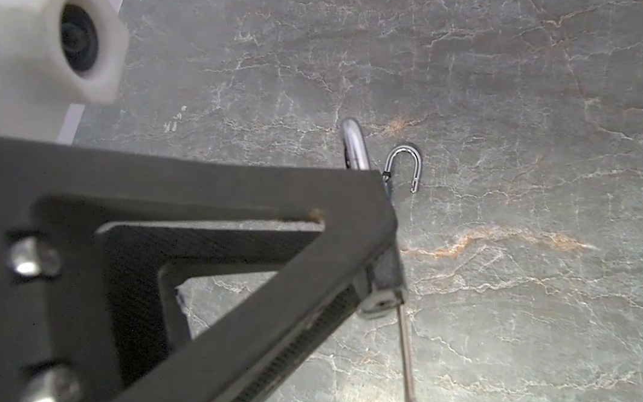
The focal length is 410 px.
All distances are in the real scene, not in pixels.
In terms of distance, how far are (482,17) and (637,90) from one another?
136mm

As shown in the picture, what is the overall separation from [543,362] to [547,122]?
0.17 m

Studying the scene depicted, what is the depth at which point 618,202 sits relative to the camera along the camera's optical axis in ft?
0.82

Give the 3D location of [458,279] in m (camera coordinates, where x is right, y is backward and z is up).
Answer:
(0.110, -0.304, -0.058)

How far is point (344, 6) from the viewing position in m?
0.40

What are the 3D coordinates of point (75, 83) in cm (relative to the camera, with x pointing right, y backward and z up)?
(-6.7, -13.6, 3.1)

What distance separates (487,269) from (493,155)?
85mm

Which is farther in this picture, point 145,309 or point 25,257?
point 145,309

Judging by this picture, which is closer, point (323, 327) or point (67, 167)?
point (67, 167)

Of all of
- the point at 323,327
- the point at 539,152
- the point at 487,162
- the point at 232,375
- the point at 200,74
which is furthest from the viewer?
the point at 200,74

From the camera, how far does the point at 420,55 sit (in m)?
0.35

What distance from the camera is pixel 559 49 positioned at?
0.940 ft

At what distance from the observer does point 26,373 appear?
7.2cm

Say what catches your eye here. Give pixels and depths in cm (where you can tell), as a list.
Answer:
- thin silver key (405, 353)
- small silver U-shaped hook (404, 164): 34.3 cm

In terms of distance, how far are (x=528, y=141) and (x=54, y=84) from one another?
0.28 meters

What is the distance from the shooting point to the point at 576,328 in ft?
0.83

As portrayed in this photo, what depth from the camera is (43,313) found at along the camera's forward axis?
0.08 metres

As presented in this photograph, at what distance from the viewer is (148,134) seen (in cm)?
52.0
